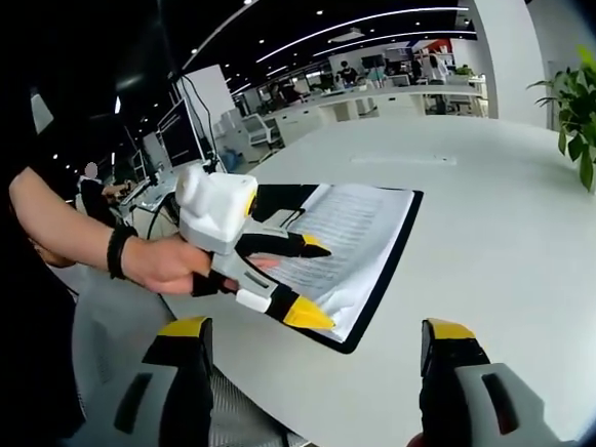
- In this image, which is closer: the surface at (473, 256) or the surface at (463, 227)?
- The surface at (473, 256), I think.
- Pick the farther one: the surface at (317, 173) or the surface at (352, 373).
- It would be the surface at (317, 173).
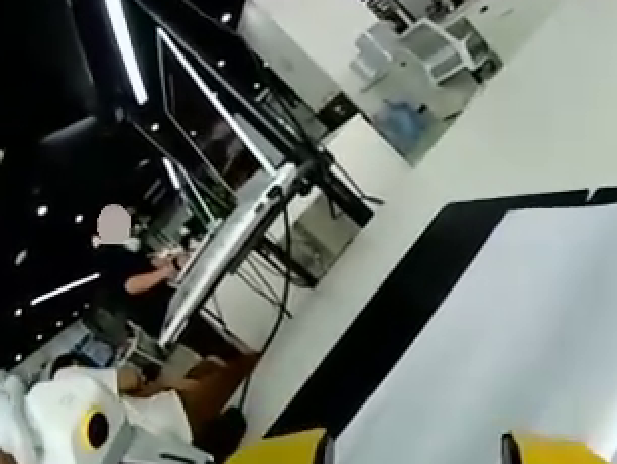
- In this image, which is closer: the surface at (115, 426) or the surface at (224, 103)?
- The surface at (115, 426), I think.
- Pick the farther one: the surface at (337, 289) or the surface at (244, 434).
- It would be the surface at (337, 289).
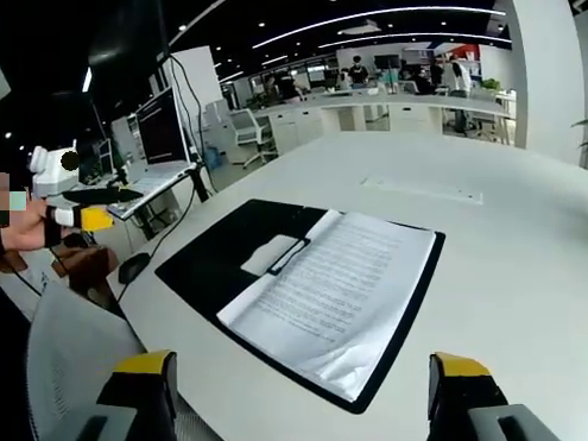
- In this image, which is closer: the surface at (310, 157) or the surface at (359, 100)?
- The surface at (310, 157), I think.
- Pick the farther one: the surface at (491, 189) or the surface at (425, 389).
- It would be the surface at (491, 189).
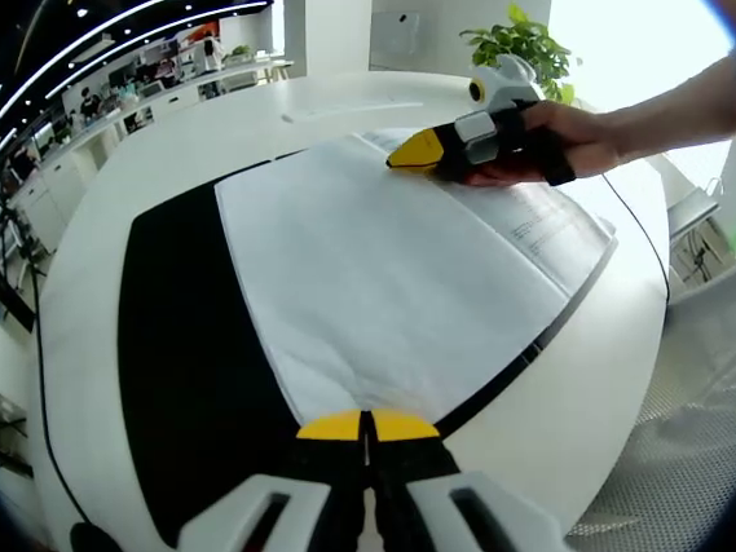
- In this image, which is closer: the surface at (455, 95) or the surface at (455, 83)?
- The surface at (455, 95), I think.
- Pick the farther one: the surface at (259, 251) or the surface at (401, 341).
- It would be the surface at (259, 251).
